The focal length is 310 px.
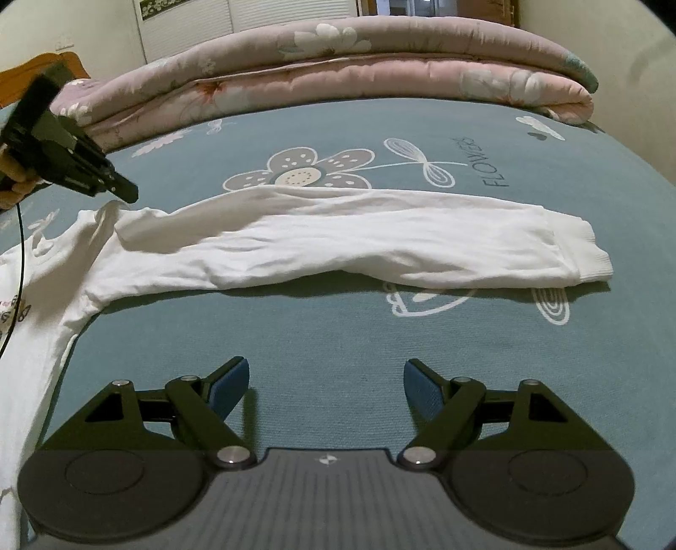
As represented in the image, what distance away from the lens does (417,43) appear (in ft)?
1.619

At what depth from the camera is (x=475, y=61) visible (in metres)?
0.495

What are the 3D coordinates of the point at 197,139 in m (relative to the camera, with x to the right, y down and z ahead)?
(-0.255, -0.293, 0.519)

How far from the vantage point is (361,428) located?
142 millimetres

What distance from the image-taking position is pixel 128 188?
26.5 centimetres

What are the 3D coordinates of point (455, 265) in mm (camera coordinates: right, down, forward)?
(82, -17, 192)

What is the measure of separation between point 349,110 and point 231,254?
0.429 m

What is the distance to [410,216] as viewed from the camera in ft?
0.791

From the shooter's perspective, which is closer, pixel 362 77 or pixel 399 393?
pixel 399 393

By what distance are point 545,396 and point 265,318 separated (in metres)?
0.162

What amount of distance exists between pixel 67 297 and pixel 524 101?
2.797 feet

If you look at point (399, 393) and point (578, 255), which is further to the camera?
point (578, 255)

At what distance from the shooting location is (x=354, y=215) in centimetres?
25.3

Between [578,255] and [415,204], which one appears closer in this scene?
[578,255]

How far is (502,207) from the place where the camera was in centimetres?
23.1

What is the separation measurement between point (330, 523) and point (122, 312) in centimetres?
24.3

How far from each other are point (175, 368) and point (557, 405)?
7.61 inches

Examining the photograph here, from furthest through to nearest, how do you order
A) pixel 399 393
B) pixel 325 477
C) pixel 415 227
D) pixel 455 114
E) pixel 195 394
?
1. pixel 455 114
2. pixel 415 227
3. pixel 399 393
4. pixel 195 394
5. pixel 325 477

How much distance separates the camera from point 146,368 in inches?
6.96

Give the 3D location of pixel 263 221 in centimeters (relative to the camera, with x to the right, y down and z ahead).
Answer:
(-5.5, -5.8, 25.5)

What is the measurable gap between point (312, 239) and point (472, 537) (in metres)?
0.215

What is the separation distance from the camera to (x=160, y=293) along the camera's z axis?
223mm

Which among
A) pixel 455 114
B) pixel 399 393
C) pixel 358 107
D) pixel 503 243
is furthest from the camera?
pixel 358 107
